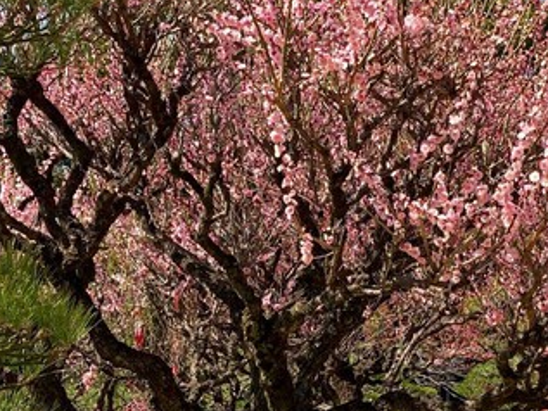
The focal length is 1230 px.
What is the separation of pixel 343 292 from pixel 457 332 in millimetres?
2496

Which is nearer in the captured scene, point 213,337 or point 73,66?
point 73,66

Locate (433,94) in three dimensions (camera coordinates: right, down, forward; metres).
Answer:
(0.72, -0.50, 5.51)

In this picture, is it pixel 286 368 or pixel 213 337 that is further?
pixel 213 337

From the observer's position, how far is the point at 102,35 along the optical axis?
579 cm

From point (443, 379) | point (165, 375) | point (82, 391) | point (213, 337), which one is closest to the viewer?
point (165, 375)

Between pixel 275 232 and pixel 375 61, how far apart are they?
73.6 inches

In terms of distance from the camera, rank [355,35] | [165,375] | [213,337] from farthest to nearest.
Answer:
1. [213,337]
2. [165,375]
3. [355,35]

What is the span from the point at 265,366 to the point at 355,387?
4.67 ft

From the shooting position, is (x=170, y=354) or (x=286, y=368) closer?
(x=286, y=368)

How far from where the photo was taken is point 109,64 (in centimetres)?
630

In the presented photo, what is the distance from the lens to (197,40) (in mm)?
6125

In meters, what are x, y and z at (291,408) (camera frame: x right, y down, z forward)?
(0.09, 0.96, 5.91)

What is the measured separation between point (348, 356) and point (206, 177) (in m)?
1.91

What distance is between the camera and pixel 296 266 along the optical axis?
649 centimetres

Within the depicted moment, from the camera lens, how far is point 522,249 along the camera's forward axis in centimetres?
504

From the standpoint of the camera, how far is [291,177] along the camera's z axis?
5730 mm

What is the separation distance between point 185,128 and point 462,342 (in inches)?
107

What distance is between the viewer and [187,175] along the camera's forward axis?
5.85 metres

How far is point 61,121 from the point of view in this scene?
5786 millimetres

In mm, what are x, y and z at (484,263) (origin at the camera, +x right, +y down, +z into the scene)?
(946, 258, 5488)

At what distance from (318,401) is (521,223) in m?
1.76

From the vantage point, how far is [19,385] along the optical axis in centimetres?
556
